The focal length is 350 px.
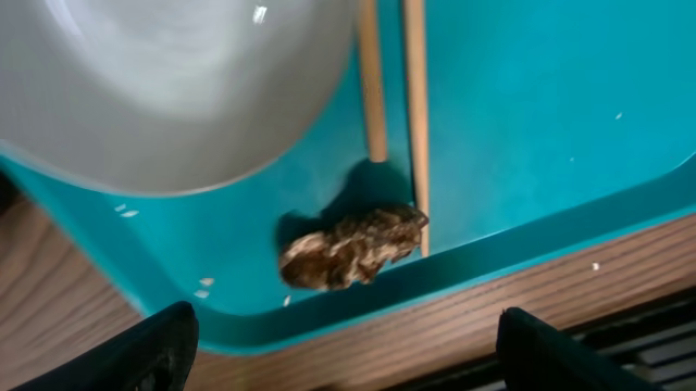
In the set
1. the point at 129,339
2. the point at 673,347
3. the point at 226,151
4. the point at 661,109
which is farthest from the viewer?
the point at 673,347

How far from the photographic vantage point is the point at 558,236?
6.57 inches

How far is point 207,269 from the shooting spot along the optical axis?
179 millimetres

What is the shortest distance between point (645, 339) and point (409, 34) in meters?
0.227

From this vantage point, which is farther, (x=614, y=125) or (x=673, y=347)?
(x=673, y=347)

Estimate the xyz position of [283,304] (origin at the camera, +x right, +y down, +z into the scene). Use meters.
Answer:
(-0.036, 0.059, 0.192)

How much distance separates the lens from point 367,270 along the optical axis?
0.157 m

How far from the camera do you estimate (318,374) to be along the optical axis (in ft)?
0.732

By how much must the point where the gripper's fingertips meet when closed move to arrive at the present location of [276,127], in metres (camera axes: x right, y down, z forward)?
(-0.023, -0.057, 0.022)

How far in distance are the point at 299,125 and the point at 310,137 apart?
0.042m

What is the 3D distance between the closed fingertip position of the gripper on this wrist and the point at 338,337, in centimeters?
12.4

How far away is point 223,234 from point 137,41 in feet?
0.286

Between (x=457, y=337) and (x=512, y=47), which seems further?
(x=457, y=337)

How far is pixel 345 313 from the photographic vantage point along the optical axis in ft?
0.593

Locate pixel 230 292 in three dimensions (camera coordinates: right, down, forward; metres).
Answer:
(-0.063, 0.051, 0.186)

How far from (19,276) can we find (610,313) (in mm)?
329

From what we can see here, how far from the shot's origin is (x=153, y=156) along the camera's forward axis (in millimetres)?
118

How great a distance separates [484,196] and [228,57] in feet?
0.410

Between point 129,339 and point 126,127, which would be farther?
point 126,127

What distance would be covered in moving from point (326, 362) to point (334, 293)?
0.060 metres

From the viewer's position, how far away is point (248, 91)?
5.30 inches

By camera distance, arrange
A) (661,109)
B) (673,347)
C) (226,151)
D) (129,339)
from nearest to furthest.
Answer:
(129,339) → (226,151) → (661,109) → (673,347)

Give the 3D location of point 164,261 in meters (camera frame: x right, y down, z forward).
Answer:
(-0.092, 0.032, 0.175)

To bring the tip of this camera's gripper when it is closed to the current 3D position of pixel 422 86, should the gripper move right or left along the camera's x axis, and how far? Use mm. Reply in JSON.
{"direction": "right", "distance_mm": 30}

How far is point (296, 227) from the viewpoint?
16.9 centimetres

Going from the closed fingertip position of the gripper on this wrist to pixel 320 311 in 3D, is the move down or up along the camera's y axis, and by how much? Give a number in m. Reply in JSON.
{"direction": "down", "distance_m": 0.027}

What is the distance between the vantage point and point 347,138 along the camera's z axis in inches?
5.89
